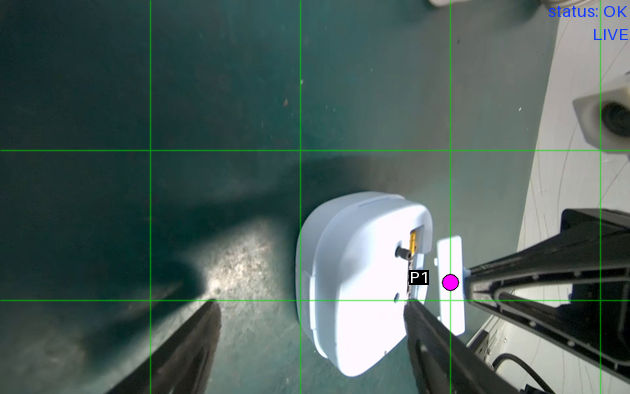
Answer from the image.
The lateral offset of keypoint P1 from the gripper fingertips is 84mm to the right.
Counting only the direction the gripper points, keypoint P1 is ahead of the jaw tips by 34mm.
